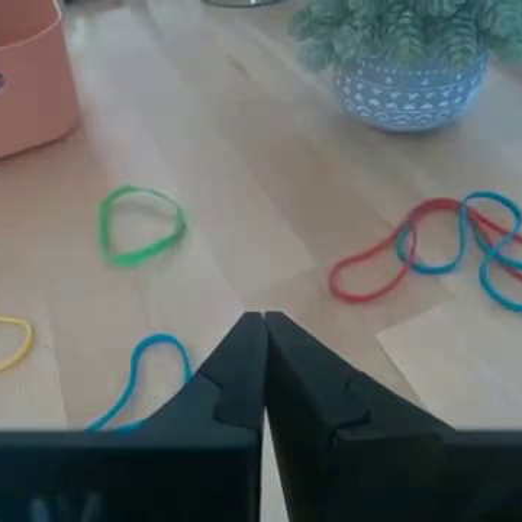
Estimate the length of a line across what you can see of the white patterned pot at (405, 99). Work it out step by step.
True span: about 8.1 cm
Edges: (338, 96), (476, 91)
Span in the image = sqrt((476 - 338)^2 + (96 - 91)^2) = 138 px
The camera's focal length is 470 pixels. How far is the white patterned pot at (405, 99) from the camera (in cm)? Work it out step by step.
Distance = focal length * true span / span in the image = 470 * 8.1 / 138 = 27.6 cm
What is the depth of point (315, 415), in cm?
6.8
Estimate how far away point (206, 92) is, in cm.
38.1
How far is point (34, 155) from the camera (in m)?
0.347
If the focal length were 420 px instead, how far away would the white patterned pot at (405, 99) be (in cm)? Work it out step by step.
Distance = focal length * true span / span in the image = 420 * 8.1 / 138 = 24.7 cm
